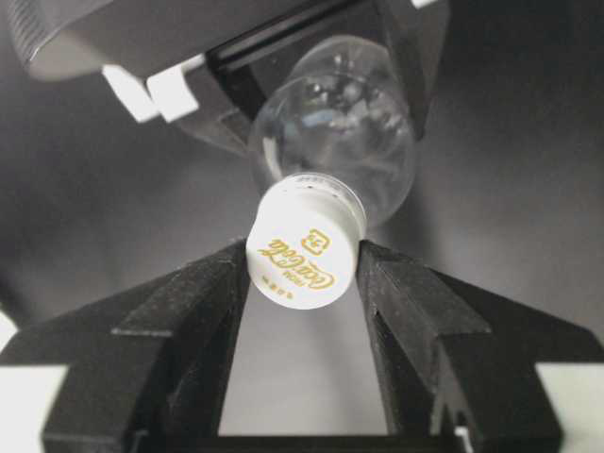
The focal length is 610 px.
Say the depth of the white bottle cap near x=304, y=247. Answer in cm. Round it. 16 centimeters
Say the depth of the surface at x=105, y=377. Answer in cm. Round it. 8 centimeters
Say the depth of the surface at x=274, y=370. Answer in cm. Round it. 43 centimeters
